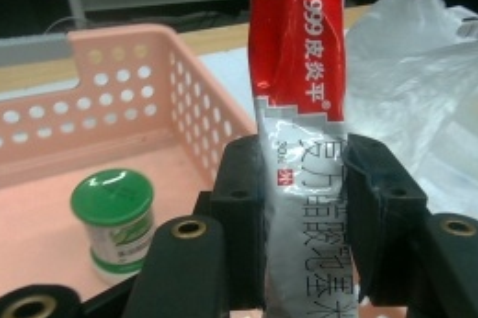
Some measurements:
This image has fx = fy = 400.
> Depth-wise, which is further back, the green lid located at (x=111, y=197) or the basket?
The basket
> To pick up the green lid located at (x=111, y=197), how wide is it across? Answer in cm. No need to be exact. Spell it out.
Four centimetres
